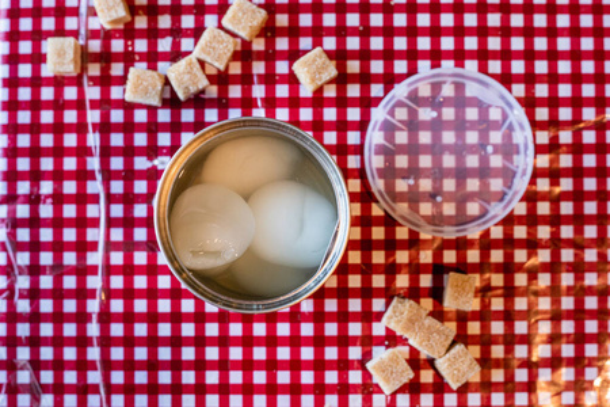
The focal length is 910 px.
Query: How wide should I open the fingers to get around the open metal tin can at (183, 181)? Use meters.
Result: Roughly 0.079 meters.
Query: How wide should I open the fingers to get around the brown sugar cube at (391, 371)? Use meters.
Result: Roughly 0.016 meters.
Query: will need to grip the transparent plastic cup lid at (449, 152), how wide is it
Use meters.
Result: Roughly 0.077 meters.
Query: What's the range from the camera to the transparent plastic cup lid at (449, 152)? Use meters.
Result: Roughly 0.416 meters.
Query: What's the camera's distance to the open metal tin can at (183, 181)? Use meters.
Result: Roughly 0.372 meters.
Query: I'd like the distance from the camera to the brown sugar cube at (391, 371). Use meters.
Result: Roughly 0.410 meters.
